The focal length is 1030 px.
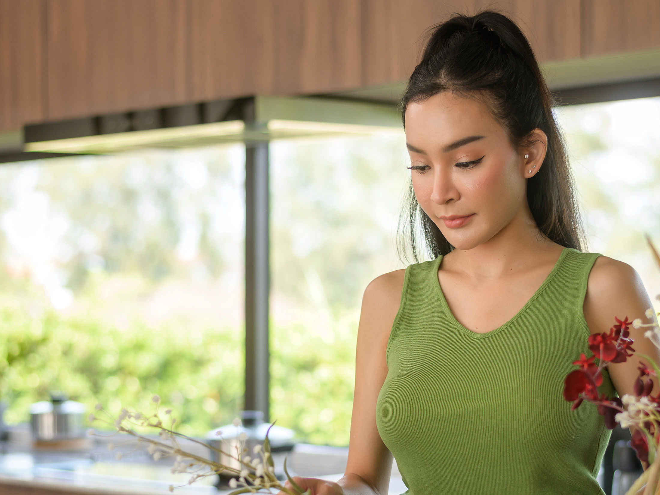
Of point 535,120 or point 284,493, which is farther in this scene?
point 535,120

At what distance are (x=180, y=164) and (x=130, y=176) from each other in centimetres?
42

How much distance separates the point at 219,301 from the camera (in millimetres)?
5702

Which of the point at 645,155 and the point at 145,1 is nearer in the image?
the point at 145,1

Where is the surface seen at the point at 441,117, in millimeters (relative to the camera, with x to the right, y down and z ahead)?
(124, -144, 1134)

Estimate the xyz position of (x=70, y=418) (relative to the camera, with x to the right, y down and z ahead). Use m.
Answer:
(-0.82, 0.54, 3.31)

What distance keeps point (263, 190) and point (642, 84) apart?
1125 mm

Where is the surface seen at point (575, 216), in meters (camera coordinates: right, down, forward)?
(0.32, -0.04, 1.30)

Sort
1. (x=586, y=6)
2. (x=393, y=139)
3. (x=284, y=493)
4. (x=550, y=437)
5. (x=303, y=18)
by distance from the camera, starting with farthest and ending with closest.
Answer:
(x=393, y=139) → (x=303, y=18) → (x=586, y=6) → (x=550, y=437) → (x=284, y=493)

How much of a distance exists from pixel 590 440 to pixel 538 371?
0.35 ft

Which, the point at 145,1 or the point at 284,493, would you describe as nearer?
the point at 284,493

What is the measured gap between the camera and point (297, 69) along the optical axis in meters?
2.34

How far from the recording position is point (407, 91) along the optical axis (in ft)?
4.01

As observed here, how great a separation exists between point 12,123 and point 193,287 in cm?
281

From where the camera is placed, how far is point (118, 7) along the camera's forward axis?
107 inches

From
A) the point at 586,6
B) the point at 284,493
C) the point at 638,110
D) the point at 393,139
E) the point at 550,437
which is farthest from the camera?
the point at 393,139

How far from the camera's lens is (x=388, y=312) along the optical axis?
130cm

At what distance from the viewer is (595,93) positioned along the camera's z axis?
233 centimetres

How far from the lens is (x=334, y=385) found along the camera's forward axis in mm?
4528

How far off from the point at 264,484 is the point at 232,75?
5.68 ft

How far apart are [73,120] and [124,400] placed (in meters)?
2.49

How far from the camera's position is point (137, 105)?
2644 millimetres

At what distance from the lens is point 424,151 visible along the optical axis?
3.71ft
